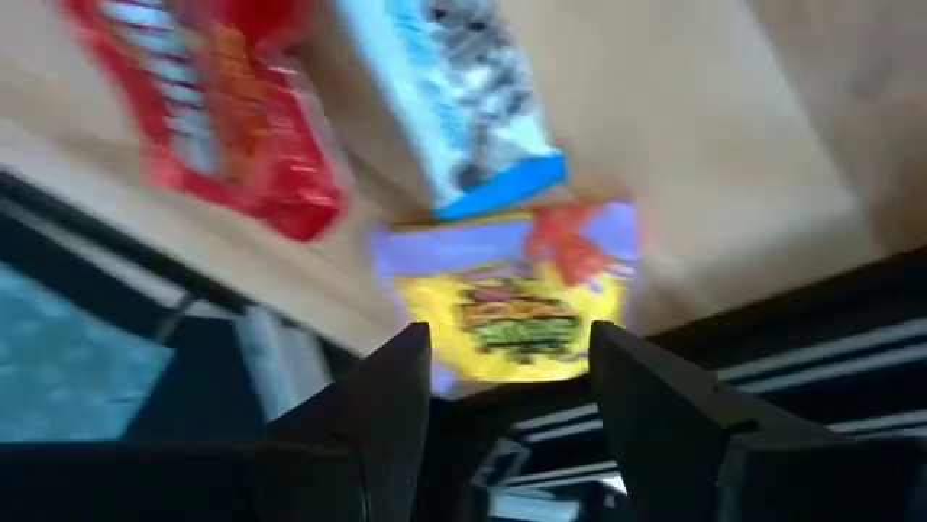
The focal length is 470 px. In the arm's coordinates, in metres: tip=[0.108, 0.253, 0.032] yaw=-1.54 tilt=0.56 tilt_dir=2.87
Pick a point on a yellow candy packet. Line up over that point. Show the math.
Yellow candy packet: pixel (510, 277)
Spot straight below the gripper: (530, 254)
Error right in the image: about -0.004 m
Error up in the image: about -0.010 m
Image right, in the arm's axes = (cos(yaw), sin(yaw)) = (cos(-1.54), sin(-1.54)) = (0.031, -1.000)
Image up, in the arm's axes = (-sin(yaw), cos(yaw)) = (1.000, 0.031)
Move = error right * image right + error up * image up = -0.004 * (0.031, -1.000) + (-0.010) * (1.000, 0.031) = (-0.010, 0.004) m
Goal = tip + move = (0.108, 0.253) + (-0.010, 0.004) = (0.098, 0.257) m
Length of the move = sqrt((-0.010)^2 + 0.004^2) = 0.011 m
Lined up to begin with (within 0.02 m)? 0.011 < 0.02, so yes
